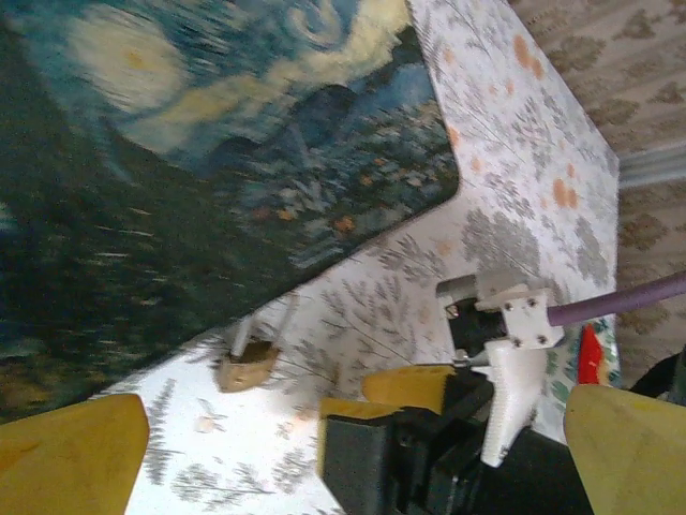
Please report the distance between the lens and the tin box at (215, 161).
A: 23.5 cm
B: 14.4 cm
B: 14.4 cm
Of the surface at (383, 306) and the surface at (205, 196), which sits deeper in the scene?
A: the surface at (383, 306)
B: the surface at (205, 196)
A: the surface at (383, 306)
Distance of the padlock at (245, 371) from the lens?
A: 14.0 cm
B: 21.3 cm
B: 21.3 cm
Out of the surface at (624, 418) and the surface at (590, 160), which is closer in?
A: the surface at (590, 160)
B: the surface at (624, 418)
B: the surface at (624, 418)
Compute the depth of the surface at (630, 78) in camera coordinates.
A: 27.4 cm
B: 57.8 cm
B: 57.8 cm
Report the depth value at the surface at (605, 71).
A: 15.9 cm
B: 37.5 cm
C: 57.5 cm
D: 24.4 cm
C: 57.5 cm
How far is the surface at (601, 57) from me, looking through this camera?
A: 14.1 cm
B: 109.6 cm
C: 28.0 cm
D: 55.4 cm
D: 55.4 cm
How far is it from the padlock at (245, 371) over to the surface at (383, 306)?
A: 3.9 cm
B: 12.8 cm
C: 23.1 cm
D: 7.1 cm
B: 12.8 cm
